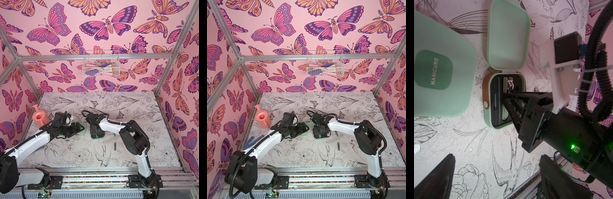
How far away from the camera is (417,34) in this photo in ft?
0.347

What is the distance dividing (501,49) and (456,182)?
25.2cm

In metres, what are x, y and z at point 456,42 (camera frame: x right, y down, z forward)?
(-0.075, -0.070, 0.137)

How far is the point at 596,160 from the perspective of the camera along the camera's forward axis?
13.2 centimetres

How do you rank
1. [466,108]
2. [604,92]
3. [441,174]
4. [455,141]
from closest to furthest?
[441,174] → [604,92] → [466,108] → [455,141]

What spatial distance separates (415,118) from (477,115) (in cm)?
9.4

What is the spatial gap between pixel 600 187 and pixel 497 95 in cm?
76.0

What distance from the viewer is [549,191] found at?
86 millimetres

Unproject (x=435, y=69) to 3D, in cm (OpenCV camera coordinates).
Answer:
(-9.5, -3.4, 12.3)

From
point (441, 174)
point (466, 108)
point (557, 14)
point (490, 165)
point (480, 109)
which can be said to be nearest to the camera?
point (441, 174)

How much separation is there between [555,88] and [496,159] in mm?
198

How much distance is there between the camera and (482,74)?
0.663 feet

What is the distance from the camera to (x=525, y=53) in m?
0.281

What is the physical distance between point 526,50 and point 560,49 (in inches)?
5.69

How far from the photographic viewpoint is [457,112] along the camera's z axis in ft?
0.486

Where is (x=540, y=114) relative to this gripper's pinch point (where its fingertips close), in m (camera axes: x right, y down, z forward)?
(0.045, -0.032, 0.046)

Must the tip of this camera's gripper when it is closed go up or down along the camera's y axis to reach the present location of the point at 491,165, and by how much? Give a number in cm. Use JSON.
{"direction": "down", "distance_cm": 8.8}

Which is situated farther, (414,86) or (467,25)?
(467,25)

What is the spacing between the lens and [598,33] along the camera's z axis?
0.121 metres

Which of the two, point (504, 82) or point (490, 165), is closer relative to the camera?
point (504, 82)

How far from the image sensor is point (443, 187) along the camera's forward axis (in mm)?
74

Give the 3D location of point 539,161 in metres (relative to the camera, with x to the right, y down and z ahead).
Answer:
(0.086, 0.204, 0.411)

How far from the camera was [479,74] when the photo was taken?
19.7 cm

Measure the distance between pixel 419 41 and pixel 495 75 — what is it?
0.383ft

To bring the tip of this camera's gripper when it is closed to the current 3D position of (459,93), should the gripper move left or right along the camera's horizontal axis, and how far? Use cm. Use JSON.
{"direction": "left", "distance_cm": 6.3}

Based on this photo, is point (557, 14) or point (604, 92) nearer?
point (604, 92)

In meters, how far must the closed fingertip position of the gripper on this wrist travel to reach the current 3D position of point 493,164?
0.182
